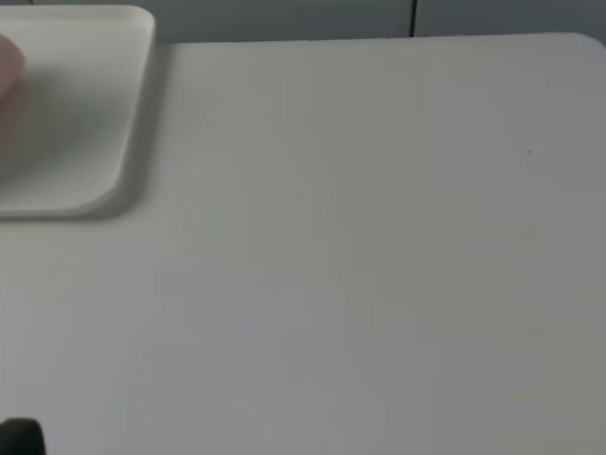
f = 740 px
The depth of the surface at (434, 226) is 511 millimetres.
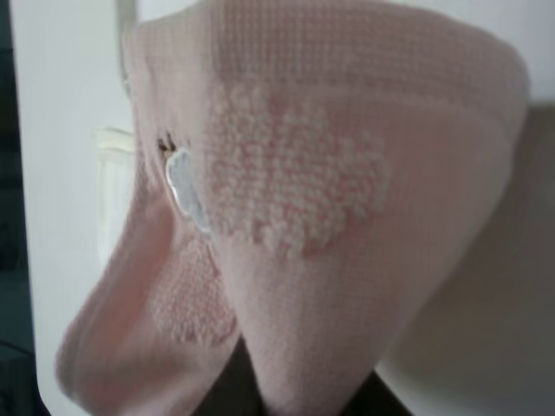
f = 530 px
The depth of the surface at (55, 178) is 579 millimetres.
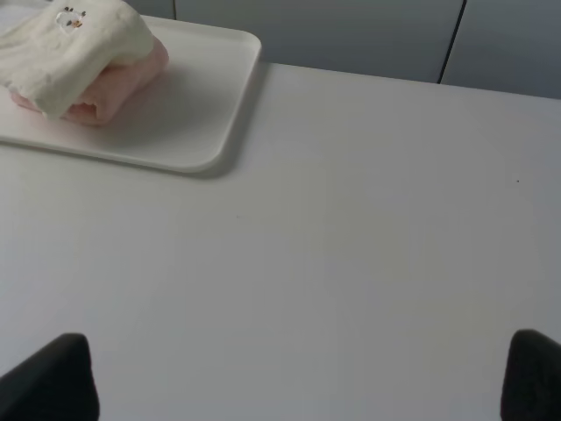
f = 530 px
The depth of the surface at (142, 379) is 380 millimetres.
